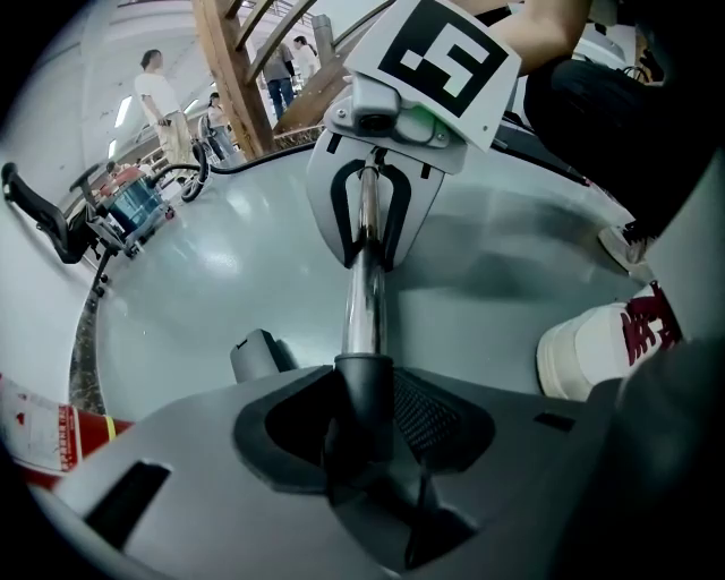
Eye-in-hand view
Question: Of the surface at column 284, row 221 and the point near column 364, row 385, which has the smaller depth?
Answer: point near column 364, row 385

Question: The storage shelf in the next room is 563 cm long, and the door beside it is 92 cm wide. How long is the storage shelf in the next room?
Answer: The storage shelf is 563 cm long.

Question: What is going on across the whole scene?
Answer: A grey device with a metal rod fills the lower middle of the view, and a card with a black and white marker sits near the top. Someone in dark trousers and white and dark red shoes is close by on the right. In the background, a few people stand near wooden beams, and a black office chair is on the left.

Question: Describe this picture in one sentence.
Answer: A fisheye view looks past a grey gripper with a metal rod toward a card with a black and white square marker, with people and an office chair around a shiny floor.

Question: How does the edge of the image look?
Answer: Curved by a fisheye lens, with dark corners

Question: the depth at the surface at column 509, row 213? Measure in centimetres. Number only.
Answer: 25.2

